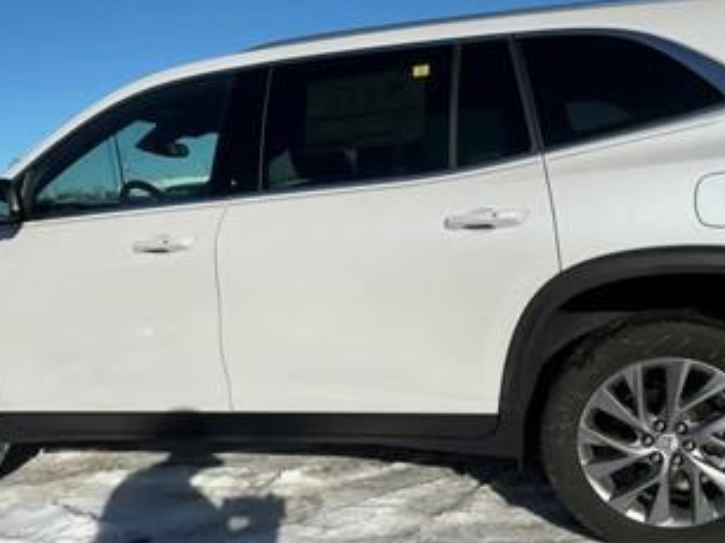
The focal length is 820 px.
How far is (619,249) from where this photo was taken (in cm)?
267

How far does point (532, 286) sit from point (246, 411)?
122 centimetres

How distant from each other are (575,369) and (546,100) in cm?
97

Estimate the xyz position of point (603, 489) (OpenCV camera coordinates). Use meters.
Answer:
(0.86, 0.78, 2.87)

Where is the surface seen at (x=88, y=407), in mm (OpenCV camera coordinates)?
(-1145, 569, 3449)

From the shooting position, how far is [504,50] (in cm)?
304

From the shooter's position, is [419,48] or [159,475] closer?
[419,48]

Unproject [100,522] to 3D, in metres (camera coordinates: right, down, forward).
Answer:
(-1.09, 1.05, 3.42)

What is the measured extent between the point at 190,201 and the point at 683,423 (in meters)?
2.01

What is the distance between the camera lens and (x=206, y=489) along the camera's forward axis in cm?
367

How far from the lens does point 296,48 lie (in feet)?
11.0

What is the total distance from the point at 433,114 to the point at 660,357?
1.19m

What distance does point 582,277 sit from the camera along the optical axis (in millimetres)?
2725

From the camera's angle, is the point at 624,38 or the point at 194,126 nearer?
the point at 624,38

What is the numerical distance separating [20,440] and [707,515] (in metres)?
2.80

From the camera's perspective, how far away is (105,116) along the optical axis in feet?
11.5

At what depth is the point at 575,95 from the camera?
9.57 feet

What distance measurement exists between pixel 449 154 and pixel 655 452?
4.16 feet

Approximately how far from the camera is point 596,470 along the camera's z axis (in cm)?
286

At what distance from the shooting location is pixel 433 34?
3149 millimetres

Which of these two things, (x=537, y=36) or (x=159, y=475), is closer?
(x=537, y=36)
